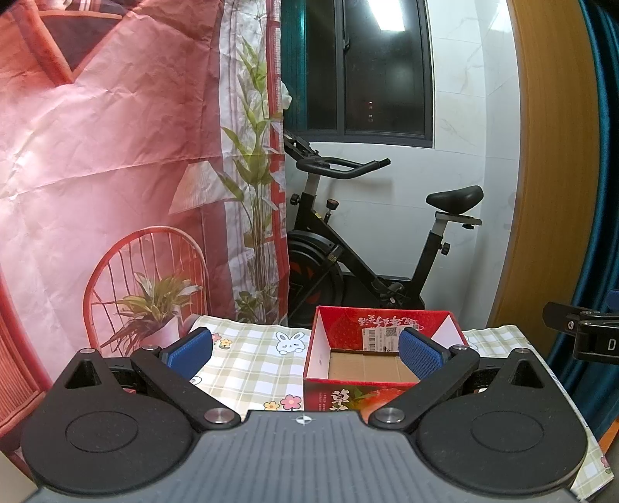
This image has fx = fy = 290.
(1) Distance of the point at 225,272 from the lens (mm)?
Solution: 904 mm.
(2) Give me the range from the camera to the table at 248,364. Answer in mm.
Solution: 627 mm.
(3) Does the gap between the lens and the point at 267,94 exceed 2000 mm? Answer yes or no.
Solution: No.
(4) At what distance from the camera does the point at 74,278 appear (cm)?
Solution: 41.6 cm.
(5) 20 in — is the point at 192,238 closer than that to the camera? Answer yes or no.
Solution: No.
